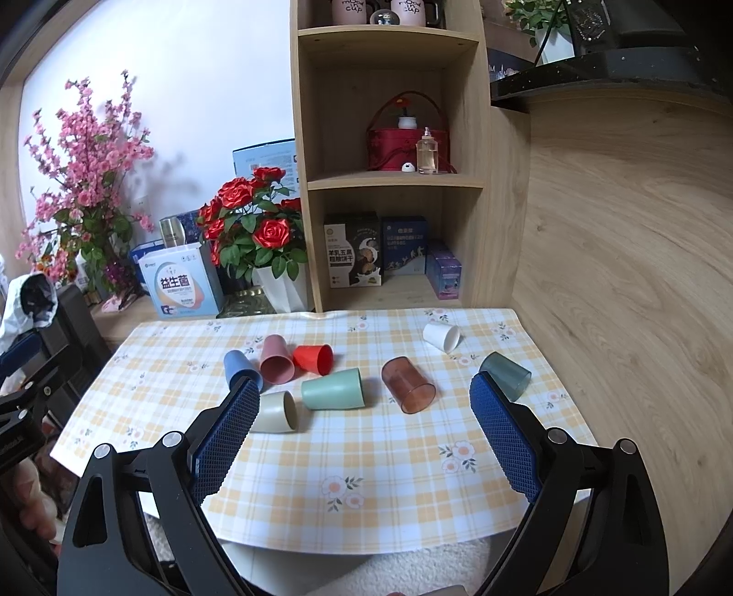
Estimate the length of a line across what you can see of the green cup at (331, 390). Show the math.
Physical span ≈ 6.3 cm
Endpoints: (329, 374), (334, 409)
Span in the image = √((334 − 329)² + (409 − 374)²) = 35 px
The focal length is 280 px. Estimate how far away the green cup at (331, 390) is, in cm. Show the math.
Distance from the camera = focal length × physical span ÷ span in the image = 280 × 6.3 ÷ 35 = 50.4 cm
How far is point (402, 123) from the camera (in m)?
0.71
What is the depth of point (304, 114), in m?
0.53
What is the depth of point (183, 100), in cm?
70.9
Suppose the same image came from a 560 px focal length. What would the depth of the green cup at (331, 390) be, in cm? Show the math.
Distance from the camera = focal length × physical span ÷ span in the image = 560 × 6.3 ÷ 35 = 100.8 cm
